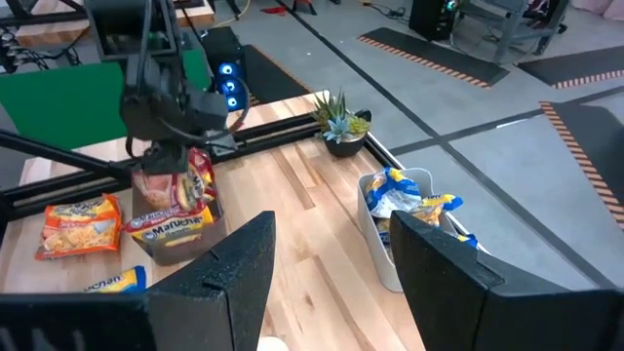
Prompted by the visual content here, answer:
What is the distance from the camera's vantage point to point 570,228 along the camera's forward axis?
1.665 meters

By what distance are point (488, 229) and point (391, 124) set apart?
3.325 ft

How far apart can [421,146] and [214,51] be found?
4.866 feet

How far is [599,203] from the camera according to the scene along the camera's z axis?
1.799 meters

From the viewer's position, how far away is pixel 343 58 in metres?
3.177

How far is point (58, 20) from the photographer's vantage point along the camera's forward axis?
50.92 inches

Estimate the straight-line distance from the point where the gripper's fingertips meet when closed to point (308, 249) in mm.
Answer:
455

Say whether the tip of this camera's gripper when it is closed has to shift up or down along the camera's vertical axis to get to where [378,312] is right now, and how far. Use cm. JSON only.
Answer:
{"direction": "down", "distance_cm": 19.0}

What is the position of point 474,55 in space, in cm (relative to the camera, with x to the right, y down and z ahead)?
(171.8, -123.4, 327.3)

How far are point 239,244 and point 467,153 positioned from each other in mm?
2301

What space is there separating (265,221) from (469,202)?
6.349 feet

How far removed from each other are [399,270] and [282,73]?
9.724 ft

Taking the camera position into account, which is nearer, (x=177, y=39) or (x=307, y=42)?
(x=177, y=39)

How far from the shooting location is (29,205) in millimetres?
598

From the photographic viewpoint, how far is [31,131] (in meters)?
1.407

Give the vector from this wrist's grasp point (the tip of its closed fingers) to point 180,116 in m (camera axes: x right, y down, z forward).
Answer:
(-0.151, -0.081, 0.236)

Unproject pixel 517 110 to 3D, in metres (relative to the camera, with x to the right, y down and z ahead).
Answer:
(1.666, -0.504, 2.516)

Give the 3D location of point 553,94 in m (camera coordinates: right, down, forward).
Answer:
(2.116, -0.689, 2.716)

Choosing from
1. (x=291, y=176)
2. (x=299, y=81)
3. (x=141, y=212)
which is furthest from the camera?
(x=299, y=81)

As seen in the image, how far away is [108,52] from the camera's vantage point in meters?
0.324

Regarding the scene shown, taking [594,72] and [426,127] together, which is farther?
[594,72]

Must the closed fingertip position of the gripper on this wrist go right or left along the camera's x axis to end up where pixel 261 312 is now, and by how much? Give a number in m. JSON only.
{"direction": "left", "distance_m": 0.024}

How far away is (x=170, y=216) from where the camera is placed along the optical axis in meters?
0.466

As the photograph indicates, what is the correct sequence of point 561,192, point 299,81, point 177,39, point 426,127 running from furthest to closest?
1. point 299,81
2. point 426,127
3. point 561,192
4. point 177,39

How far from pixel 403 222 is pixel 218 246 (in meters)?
0.052

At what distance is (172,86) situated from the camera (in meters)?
0.339

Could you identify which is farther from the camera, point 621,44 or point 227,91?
point 621,44
